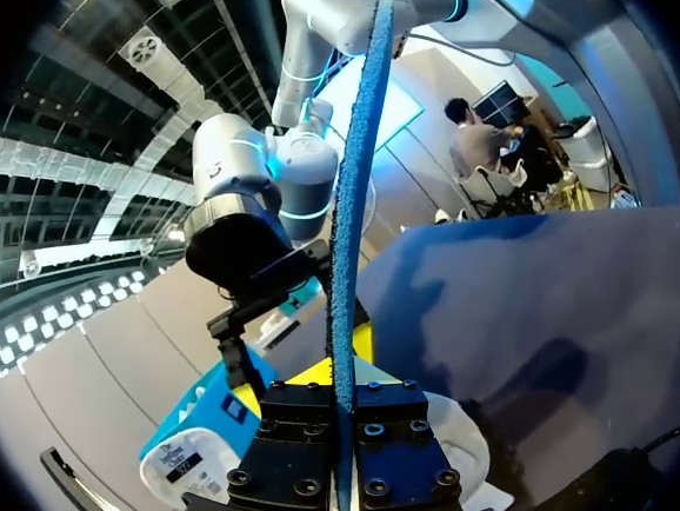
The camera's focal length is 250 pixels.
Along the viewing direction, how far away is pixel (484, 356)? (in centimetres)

I'd estimate 20.9 cm.

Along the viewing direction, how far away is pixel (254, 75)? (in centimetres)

I'd estimate 482.4 cm.

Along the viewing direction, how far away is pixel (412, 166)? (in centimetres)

I'd estimate 198.7 cm.

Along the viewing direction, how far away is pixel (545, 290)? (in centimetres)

I'd estimate 20.1 cm.

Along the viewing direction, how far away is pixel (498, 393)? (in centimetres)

I'd estimate 15.8 cm.

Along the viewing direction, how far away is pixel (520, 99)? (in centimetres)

I'd estimate 139.6 cm.

